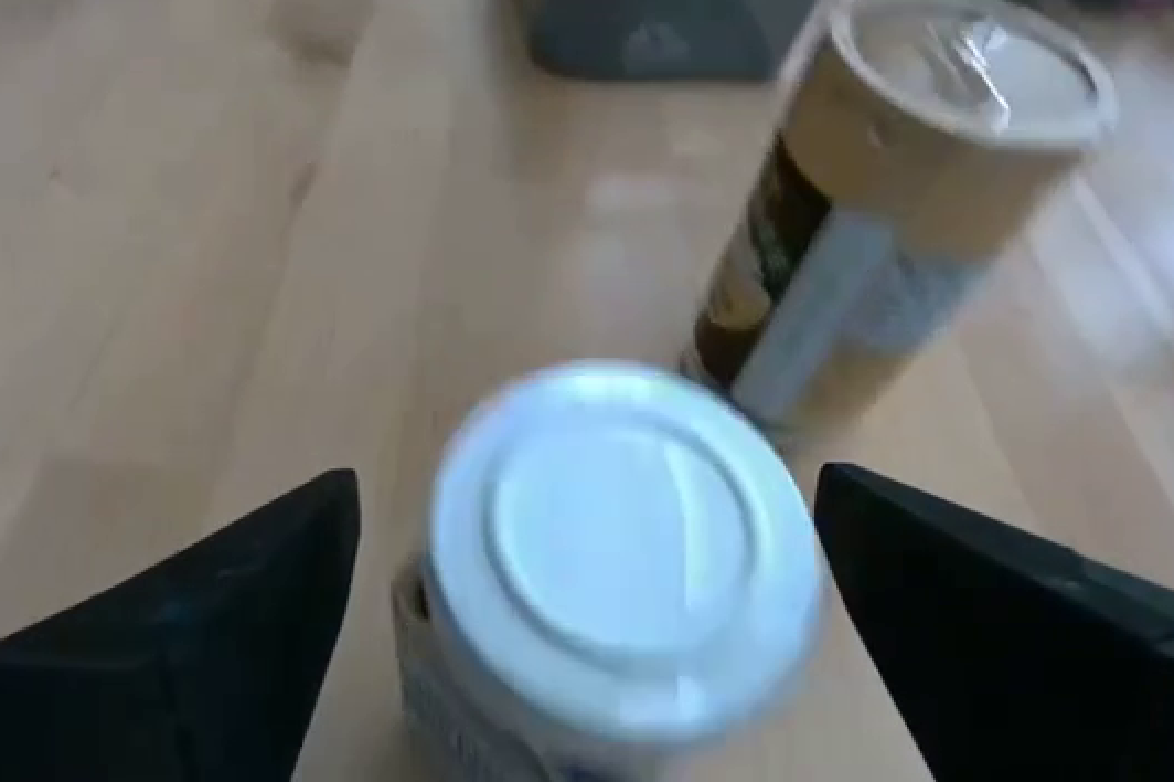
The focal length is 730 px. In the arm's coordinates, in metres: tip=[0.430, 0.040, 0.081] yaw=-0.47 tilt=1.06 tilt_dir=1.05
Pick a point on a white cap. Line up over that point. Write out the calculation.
White cap: at (625, 559)
Where the gripper would land: (586, 509)
Offset right in the image ~ 0.000 m
Offset up in the image ~ -0.019 m
Image right, in the arm's axes = (cos(yaw), sin(yaw)) = (cos(-0.47), sin(-0.47)) = (0.892, -0.453)
Image up, in the arm's axes = (-sin(yaw), cos(yaw)) = (0.453, 0.892)
Move = offset right * image right + offset up * image up = 0.000 * (0.892, -0.453) + (-0.019) * (0.453, 0.892) = (-0.009, -0.017) m
New position = tip + move = (0.430, 0.040) + (-0.009, -0.017) = (0.421, 0.023) m
Distance to move = sqrt((-0.009)**2 + (-0.017)**2) = 0.019 m
Lined up before the move (within 0.02 m)? 0.019 < 0.02, so yes
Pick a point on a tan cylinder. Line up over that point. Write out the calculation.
Tan cylinder: at (952, 109)
Where the gripper would land: (586, 509)
Offset right in the image ~ 0.071 m
Offset up in the image ~ 0.074 m
Image right, in the arm's axes = (cos(yaw), sin(yaw)) = (cos(-0.47), sin(-0.47)) = (0.892, -0.453)
Image up, in the arm's axes = (-sin(yaw), cos(yaw)) = (0.453, 0.892)
Move = offset right * image right + offset up * image up = 0.071 * (0.892, -0.453) + 0.074 * (0.453, 0.892) = (0.097, 0.034) m
New position = tip + move = (0.430, 0.040) + (0.097, 0.034) = (0.527, 0.074) m
Distance to move = sqrt(0.097**2 + 0.034**2) = 0.103 m
Lined up before the move (within 0.02 m)? 0.103 >= 0.02, so no
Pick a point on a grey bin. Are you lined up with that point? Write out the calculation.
Grey bin: at (610, 32)
Where the gripper would land: (586, 509)
Offset right in the image ~ 0.033 m
Offset up in the image ~ 0.260 m
Image right, in the arm's axes = (cos(yaw), sin(yaw)) = (cos(-0.47), sin(-0.47)) = (0.892, -0.453)
Image up, in the arm's axes = (-sin(yaw), cos(yaw)) = (0.453, 0.892)
Move = offset right * image right + offset up * image up = 0.033 * (0.892, -0.453) + 0.260 * (0.453, 0.892) = (0.147, 0.217) m
New position = tip + move = (0.430, 0.040) + (0.147, 0.217) = (0.577, 0.257) m
Distance to move = sqrt(0.147**2 + 0.217**2) = 0.262 m
Lined up (within 0.02 m)? 0.262 >= 0.02, so no
